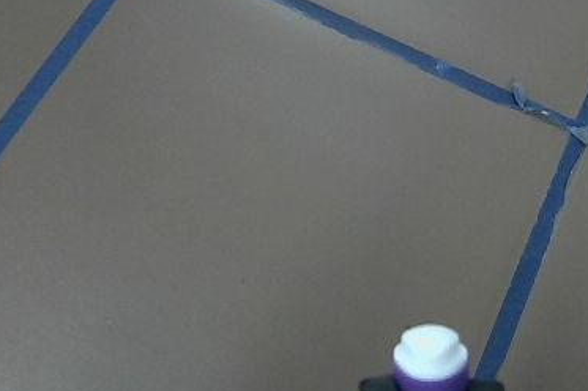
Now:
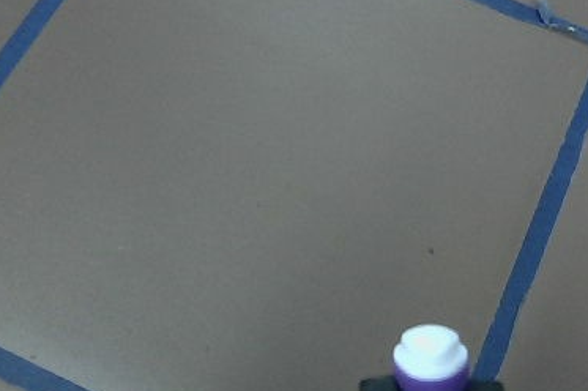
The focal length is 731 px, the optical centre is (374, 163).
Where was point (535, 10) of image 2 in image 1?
[510, 93]
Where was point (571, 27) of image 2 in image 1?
[544, 111]
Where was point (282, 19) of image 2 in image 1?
[270, 98]
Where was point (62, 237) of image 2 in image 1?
[52, 311]
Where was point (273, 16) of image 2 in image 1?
[261, 95]
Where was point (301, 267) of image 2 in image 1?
[283, 343]
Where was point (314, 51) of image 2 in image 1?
[300, 130]
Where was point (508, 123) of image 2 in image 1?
[483, 203]
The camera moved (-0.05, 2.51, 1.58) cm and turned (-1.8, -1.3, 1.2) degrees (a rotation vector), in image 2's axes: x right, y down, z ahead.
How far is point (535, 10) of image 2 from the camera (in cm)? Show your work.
In image 1: (510, 93)
Lens distortion: small
Without the rotation = (510, 93) rotated by (1.8, 1.3, -1.2) degrees = (526, 66)
Parallax in y = 66 - 10 = 56 px
Pixels from centre = 66 - 163 = -97 px
Depth = (focal length * move down - pixels from centre * move ahead) / parallax = (731 * 2.51 - (-97) * 1.58) / 56 = (1834.81 - (-153.26)) / 56 = 1988.07 / 56 = 35.5 cm
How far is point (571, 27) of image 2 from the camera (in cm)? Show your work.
In image 1: (544, 111)
Lens distortion: small
Without the rotation = (544, 111) rotated by (1.8, 1.3, -1.2) degrees = (561, 84)
Parallax in y = 84 - 27 = 57 px
Pixels from centre = 84 - 163 = -79 px
Depth = (focal length * move down - pixels from centre * move ahead) / parallax = (731 * 2.51 - (-79) * 1.58) / 57 = (1834.81 - (-124.82)) / 57 = 1959.63 / 57 = 34.4 cm
